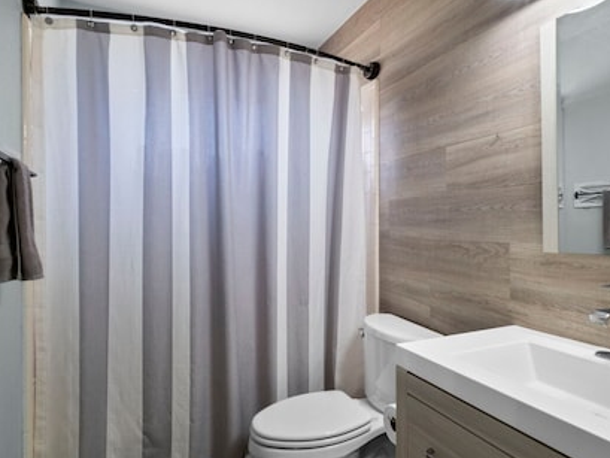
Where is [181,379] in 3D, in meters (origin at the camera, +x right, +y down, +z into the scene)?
(-0.51, 0.63, 1.69)

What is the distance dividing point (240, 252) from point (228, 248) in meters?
0.06

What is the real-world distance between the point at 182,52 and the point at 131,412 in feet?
4.90

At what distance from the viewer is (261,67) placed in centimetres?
177

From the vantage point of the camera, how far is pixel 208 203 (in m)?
1.72

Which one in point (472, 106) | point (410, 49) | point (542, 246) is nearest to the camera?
point (542, 246)

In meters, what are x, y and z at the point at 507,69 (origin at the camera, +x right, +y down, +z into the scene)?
(0.65, -0.51, 1.20)

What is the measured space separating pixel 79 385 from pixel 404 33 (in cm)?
198

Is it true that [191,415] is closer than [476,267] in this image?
No

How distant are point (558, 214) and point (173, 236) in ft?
4.62

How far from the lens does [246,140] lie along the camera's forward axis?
176cm

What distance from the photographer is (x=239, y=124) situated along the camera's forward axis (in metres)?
1.75

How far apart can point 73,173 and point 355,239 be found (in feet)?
4.00

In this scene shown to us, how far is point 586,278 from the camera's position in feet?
3.30

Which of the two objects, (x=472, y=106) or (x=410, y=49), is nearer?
(x=472, y=106)

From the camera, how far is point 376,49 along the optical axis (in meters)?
1.92

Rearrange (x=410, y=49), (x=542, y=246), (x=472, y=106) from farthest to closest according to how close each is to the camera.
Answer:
(x=410, y=49) → (x=472, y=106) → (x=542, y=246)

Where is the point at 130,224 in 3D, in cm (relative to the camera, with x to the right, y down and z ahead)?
(-69, -2, 162)

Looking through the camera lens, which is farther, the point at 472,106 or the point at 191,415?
the point at 191,415

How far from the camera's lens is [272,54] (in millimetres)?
1769

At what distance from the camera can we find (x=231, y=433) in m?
1.73

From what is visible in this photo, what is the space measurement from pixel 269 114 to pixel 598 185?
1.30 meters

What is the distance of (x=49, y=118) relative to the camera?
4.99 feet
